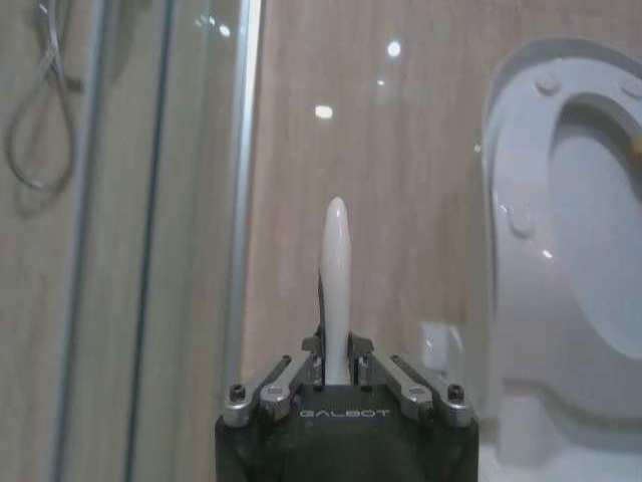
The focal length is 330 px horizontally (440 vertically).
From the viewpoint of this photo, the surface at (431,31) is 79 cm away.
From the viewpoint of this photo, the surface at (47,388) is 69 cm away.
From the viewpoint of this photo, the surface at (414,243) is 71 cm away.
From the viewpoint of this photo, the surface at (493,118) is 50 cm away.
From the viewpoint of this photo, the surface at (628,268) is 48 cm away.
